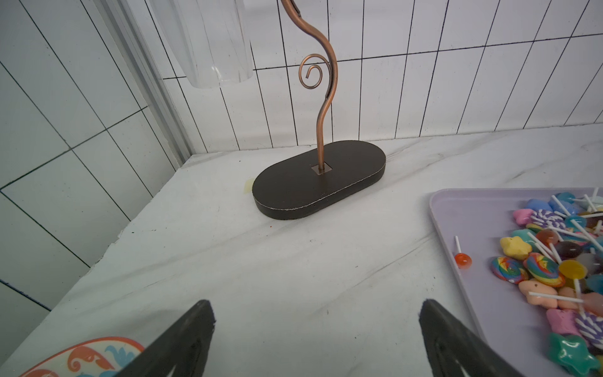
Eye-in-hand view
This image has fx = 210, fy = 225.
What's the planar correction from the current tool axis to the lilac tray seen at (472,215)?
18 cm right, then 5 cm down
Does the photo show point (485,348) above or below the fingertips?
below
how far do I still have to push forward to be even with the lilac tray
14 cm
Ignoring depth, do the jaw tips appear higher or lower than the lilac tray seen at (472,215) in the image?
lower
